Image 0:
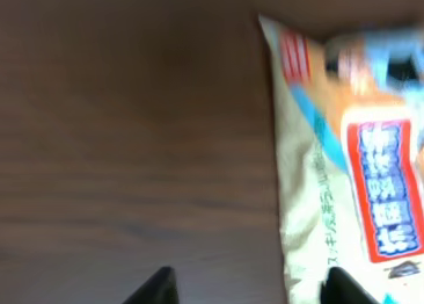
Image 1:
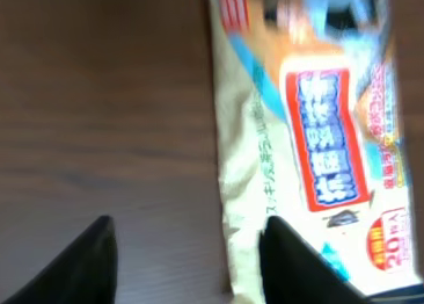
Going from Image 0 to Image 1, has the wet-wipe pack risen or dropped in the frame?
risen
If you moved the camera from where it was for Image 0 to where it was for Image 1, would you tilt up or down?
down
